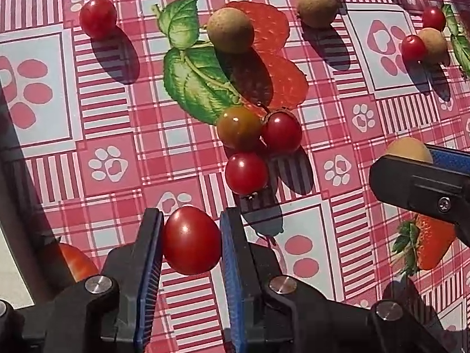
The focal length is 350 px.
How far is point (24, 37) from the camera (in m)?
0.177
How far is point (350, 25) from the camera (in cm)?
22.0
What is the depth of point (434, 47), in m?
0.208
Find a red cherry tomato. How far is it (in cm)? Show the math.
Position in the image: (190, 240)
Edge pixels: (192, 205), (192, 277)
Apparent size = 277 - 205 = 72 px
True size ~ 2.6 cm
Depth = focal length * true size / apparent size = 350 * 2.6 / 72 = 12.6 cm
